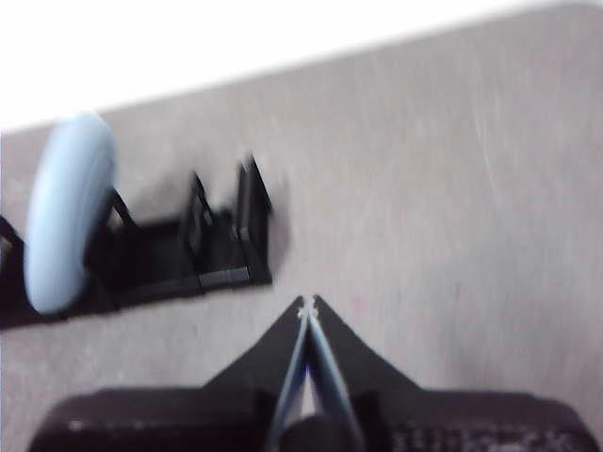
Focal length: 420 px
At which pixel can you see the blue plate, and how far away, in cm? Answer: [66, 206], 34 cm
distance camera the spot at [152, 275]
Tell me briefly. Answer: It's about 45 cm away.
